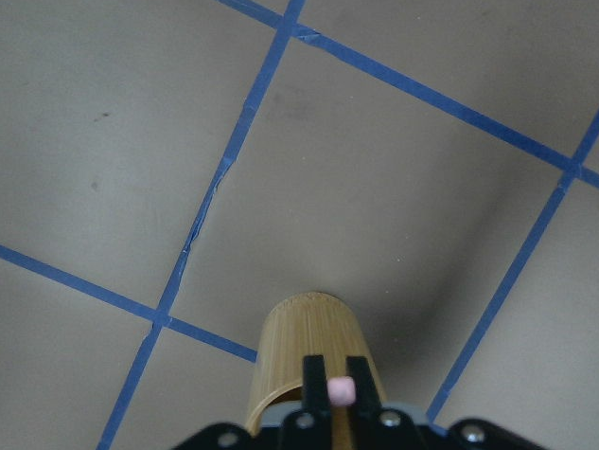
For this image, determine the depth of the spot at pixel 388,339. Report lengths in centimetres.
Approx. 35.4cm
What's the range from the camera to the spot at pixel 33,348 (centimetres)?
Approx. 35.1cm
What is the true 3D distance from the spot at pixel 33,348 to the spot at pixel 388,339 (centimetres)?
Approx. 28.4cm
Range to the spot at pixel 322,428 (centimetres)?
Approx. 11.0cm
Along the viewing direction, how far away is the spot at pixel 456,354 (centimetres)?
Approx. 35.8cm
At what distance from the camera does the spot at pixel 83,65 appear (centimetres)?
Approx. 31.0cm
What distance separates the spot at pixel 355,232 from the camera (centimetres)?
Approx. 33.6cm
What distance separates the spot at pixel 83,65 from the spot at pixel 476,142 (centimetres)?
Approx. 28.7cm
